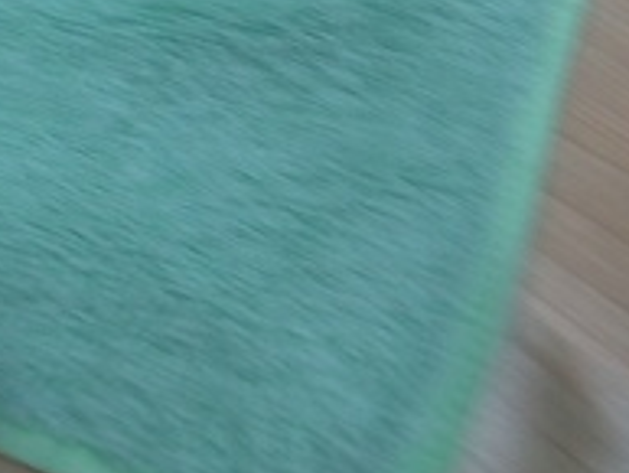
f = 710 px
From the lens, point (516,386) is about 119 millimeters away.
From the lens, point (448,92) is about 139 millimeters away.
From the lens, point (304,164) is about 132 millimeters away.
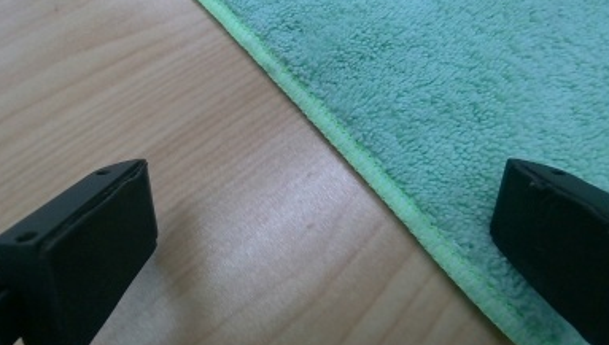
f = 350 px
From the lens, point (605,193) is about 68 millimeters away.
From the lens, point (250,78) is about 120 millimeters away.
From the lens, point (519,201) is about 78 millimeters away.
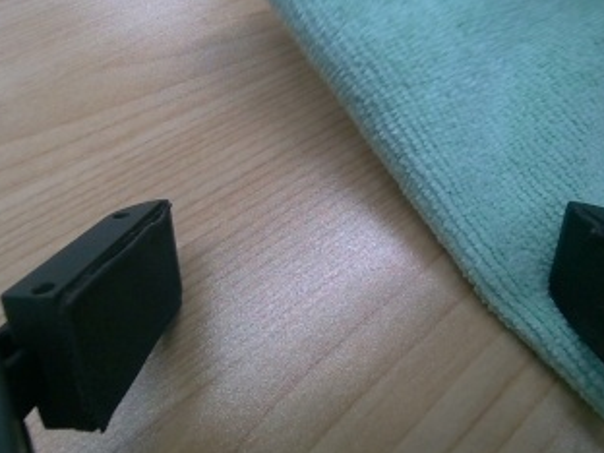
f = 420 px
From the lens, point (347,374) is about 90 millimeters away.
From the lens, point (353,275) is about 99 millimeters away.
From the lens, point (16,268) is about 105 millimeters away.
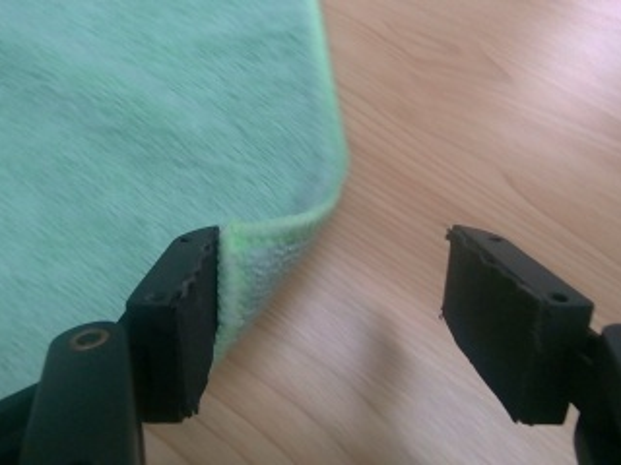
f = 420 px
From the lens, point (198,256) is about 84 millimeters away.
From the lens, point (379,179) is about 156 millimeters away.
From the lens, point (620,303) is about 143 millimeters away.
